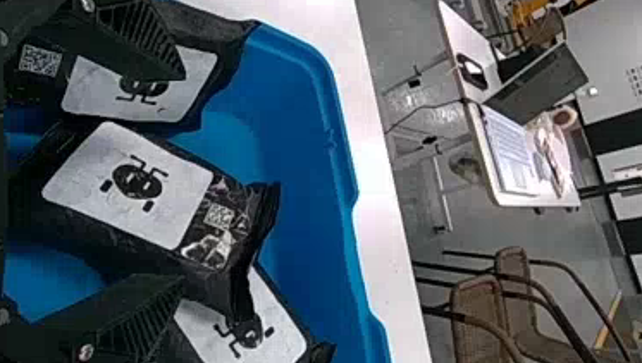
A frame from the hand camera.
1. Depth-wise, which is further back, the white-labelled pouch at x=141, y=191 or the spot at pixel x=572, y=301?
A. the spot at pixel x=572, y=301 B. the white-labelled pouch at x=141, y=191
A
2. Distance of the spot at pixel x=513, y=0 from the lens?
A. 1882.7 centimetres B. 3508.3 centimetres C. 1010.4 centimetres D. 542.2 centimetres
D
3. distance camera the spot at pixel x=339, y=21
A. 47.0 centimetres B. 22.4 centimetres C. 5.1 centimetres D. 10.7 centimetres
A
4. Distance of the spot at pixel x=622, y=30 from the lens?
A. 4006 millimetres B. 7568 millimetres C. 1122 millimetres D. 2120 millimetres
B
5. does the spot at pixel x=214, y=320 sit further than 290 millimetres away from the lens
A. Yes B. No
B
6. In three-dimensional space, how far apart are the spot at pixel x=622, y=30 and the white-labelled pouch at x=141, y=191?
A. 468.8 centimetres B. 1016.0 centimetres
B
